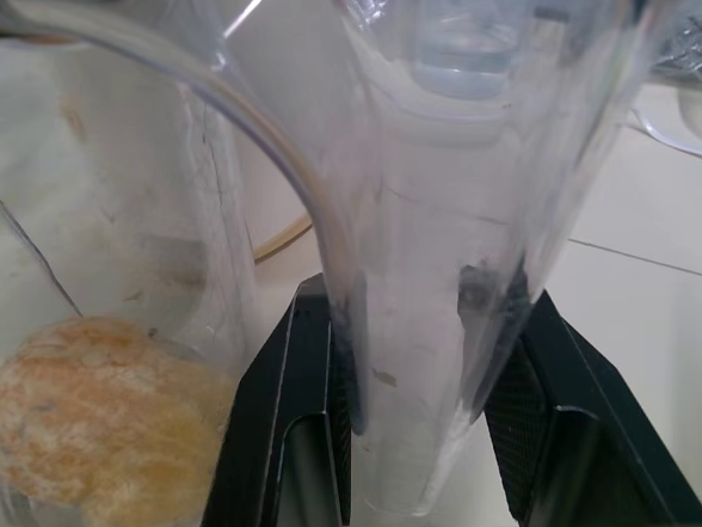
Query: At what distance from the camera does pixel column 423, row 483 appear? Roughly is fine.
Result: roughly 10 centimetres
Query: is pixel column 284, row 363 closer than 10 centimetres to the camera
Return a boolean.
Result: true
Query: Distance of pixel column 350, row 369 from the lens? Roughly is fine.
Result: roughly 7 centimetres
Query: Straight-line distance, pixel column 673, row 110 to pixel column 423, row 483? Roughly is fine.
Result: roughly 39 centimetres
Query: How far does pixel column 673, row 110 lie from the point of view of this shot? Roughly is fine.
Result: roughly 36 centimetres
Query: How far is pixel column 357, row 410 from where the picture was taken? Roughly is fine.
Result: roughly 8 centimetres
